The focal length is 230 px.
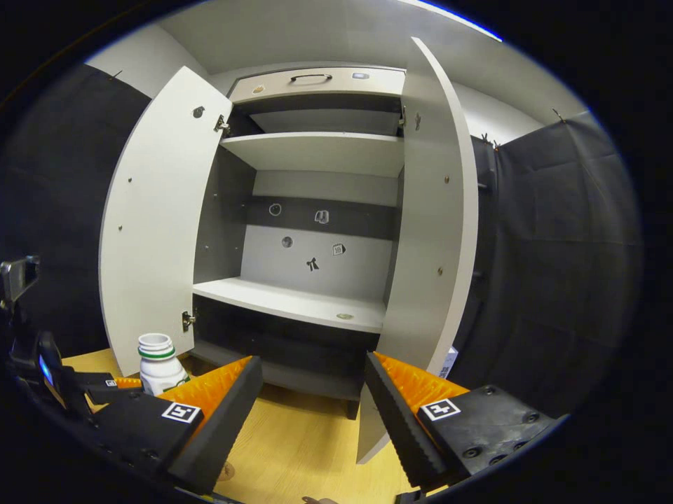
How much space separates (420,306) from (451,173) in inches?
6.77

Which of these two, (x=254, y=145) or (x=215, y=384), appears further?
(x=254, y=145)

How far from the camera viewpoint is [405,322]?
292 millimetres

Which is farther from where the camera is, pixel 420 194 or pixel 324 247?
pixel 324 247

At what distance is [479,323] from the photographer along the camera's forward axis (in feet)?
3.29

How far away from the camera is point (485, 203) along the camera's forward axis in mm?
1024

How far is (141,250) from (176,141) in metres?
0.27

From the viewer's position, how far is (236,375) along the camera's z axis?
0.344ft

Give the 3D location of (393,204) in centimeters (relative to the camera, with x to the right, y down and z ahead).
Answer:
(17.7, -16.3, 65.9)

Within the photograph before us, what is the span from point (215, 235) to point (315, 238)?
29.8cm

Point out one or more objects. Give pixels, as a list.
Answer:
- pale wood-grain table [297,451]

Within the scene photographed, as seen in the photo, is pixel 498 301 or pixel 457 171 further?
pixel 498 301

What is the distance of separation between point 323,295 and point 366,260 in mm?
173

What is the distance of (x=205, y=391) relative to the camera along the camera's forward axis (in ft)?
0.26

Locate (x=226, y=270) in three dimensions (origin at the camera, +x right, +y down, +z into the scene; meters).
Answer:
(-0.340, 0.065, 0.634)

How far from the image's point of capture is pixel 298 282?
2.284 ft

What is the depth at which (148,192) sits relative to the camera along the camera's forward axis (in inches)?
11.50

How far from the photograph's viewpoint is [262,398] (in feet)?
1.58
